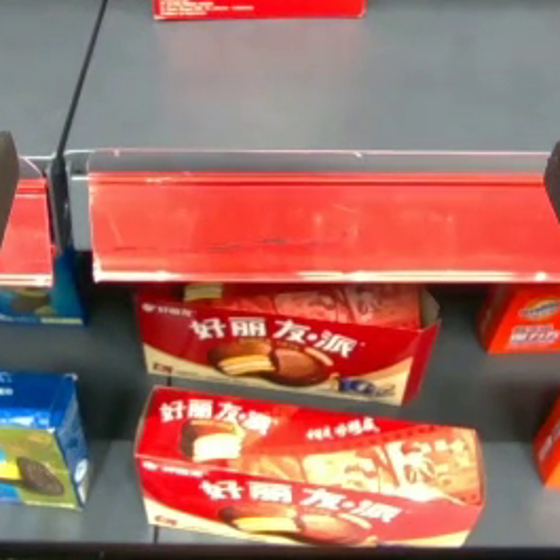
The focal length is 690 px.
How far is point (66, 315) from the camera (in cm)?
69.5
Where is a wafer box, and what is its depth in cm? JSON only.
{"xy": [263, 472], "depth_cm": 48.6}
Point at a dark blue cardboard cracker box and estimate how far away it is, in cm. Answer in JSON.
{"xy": [17, 455], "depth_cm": 51.9}
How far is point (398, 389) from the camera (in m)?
0.622
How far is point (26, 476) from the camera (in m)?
0.540
